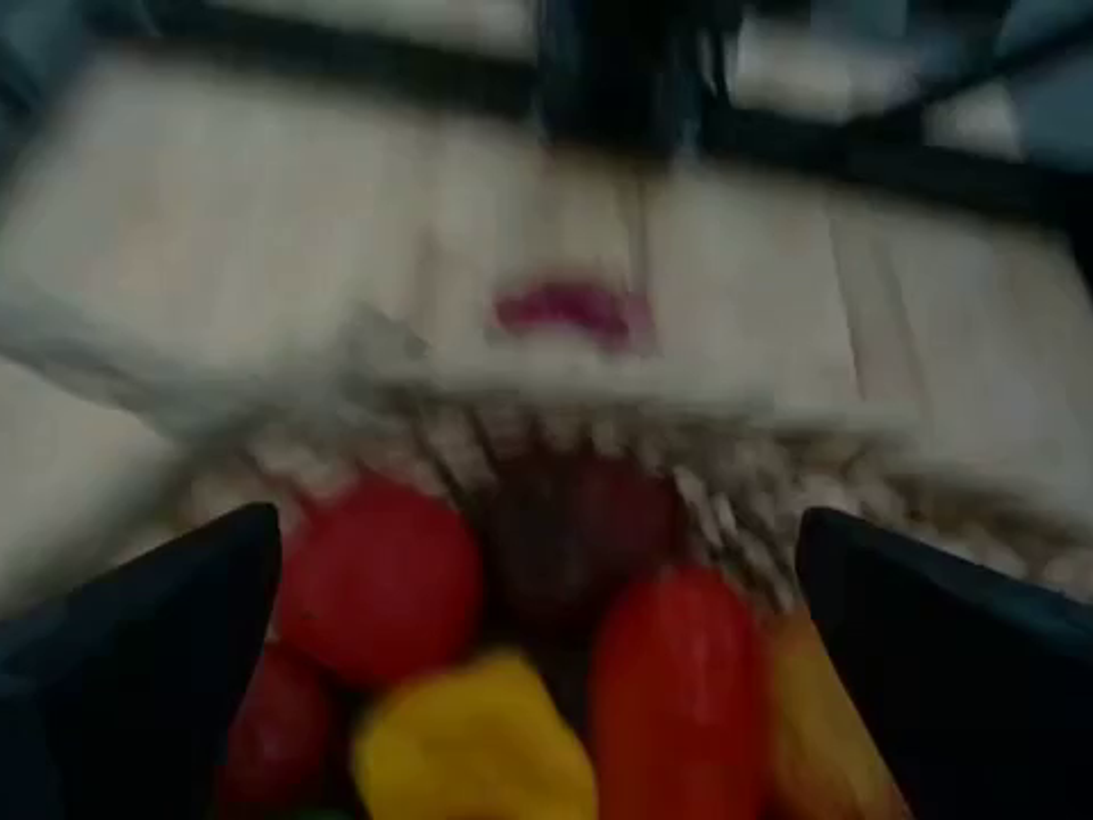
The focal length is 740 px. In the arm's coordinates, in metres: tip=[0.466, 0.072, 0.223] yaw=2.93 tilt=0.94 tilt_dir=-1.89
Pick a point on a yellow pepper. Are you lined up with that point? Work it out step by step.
Yellow pepper: at (424, 771)
Where the gripper would land if lowered straight down: (463, 723)
Gap right in the picture ≈ -0.011 m
Gap up in the picture ≈ -0.013 m
Picture right, in the arm's axes = (cos(yaw), sin(yaw)) = (cos(2.93), sin(2.93)) = (-0.978, 0.210)
Picture up, in the arm's axes = (-sin(yaw), cos(yaw)) = (-0.210, -0.978)
Move = gap right * picture right + gap up * picture up = -0.011 * (-0.978, 0.210) + (-0.013) * (-0.210, -0.978) = (0.013, 0.010) m
New position = tip + move = (0.466, 0.072) + (0.013, 0.010) = (0.479, 0.082) m
Length of the move = sqrt(0.013^2 + 0.010^2) = 0.016 m
Lined up (within 0.02 m)? 0.016 < 0.02, so yes
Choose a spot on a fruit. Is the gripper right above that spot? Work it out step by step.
Fruit: at (829, 771)
Where the gripper would land if lowered straight down: (463, 723)
Gap right in the picture ≈ 0.117 m
Gap up in the picture ≈ -0.011 m
Picture right, in the arm's axes = (cos(yaw), sin(yaw)) = (cos(2.93), sin(2.93)) = (-0.978, 0.210)
Picture up, in the arm's axes = (-sin(yaw), cos(yaw)) = (-0.210, -0.978)
Move = gap right * picture right + gap up * picture up = 0.117 * (-0.978, 0.210) + (-0.011) * (-0.210, -0.978) = (-0.112, 0.035) m
New position = tip + move = (0.466, 0.072) + (-0.112, 0.035) = (0.354, 0.107) m
Length of the move = sqrt((-0.112)^2 + 0.035^2) = 0.117 m
Lined up (within 0.02 m)? 0.117 >= 0.02, so no
